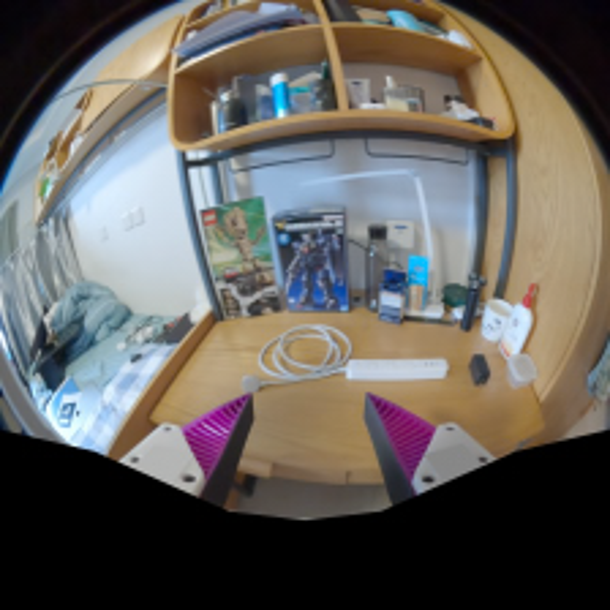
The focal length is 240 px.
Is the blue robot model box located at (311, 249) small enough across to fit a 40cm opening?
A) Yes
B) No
A) Yes
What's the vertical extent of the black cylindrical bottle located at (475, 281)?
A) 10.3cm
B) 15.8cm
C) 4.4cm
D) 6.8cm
B) 15.8cm
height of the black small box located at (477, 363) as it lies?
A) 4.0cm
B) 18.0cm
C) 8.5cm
A) 4.0cm
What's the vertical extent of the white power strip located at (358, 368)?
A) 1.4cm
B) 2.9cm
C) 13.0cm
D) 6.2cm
B) 2.9cm
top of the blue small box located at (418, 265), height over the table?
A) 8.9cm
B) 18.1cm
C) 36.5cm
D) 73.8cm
B) 18.1cm
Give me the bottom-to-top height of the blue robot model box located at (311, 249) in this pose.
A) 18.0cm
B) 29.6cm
B) 29.6cm
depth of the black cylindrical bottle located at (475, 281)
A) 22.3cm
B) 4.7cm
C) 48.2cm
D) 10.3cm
C) 48.2cm
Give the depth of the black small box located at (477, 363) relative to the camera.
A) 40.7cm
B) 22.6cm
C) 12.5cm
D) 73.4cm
A) 40.7cm
